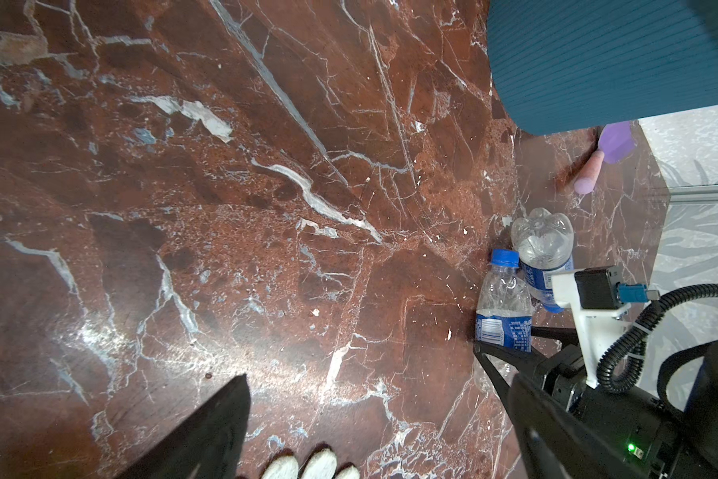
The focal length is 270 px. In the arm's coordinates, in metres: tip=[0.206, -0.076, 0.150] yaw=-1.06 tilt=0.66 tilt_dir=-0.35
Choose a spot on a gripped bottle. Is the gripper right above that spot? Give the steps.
Gripped bottle: at (503, 306)
Where the gripper would land: (284, 297)
Offset right in the image ~ 0.236 m
Offset up in the image ~ -0.034 m
Image right, in the arm's axes = (cos(yaw), sin(yaw)) = (cos(-1.06), sin(-1.06)) = (0.489, -0.872)
Image up, in the arm's axes = (-sin(yaw), cos(yaw)) = (0.872, 0.489)
Move = offset right * image right + offset up * image up = 0.236 * (0.489, -0.872) + (-0.034) * (0.872, 0.489) = (0.086, -0.222) m
Target = tip + move = (0.206, -0.076) + (0.086, -0.222) = (0.292, -0.298) m
Distance to move = sqrt(0.086**2 + (-0.222)**2) = 0.238 m
Lined up (within 0.02 m)? 0.238 >= 0.02, so no
